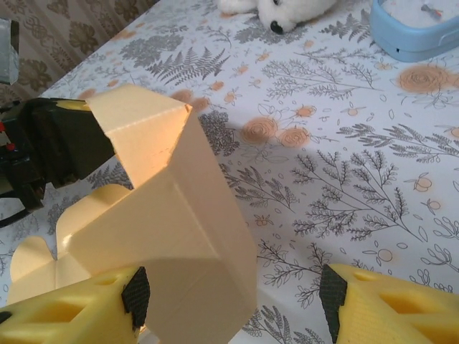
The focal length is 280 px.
Which side is the paper box seen at (177, 226) on compared to the small blue container seen at (409, 44) in the image, right or left? Answer in JSON.
Answer: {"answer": "left"}
If the robot picked up the small blue container seen at (409, 44) and set it down at the paper box seen at (177, 226), would the object move farther from the camera or closer to the camera? Answer in JSON.
Answer: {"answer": "closer"}
If the paper box seen at (177, 226) were slid to the small blue container seen at (409, 44), which way would it move in the image, down or up? Answer in JSON.
Answer: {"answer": "up"}
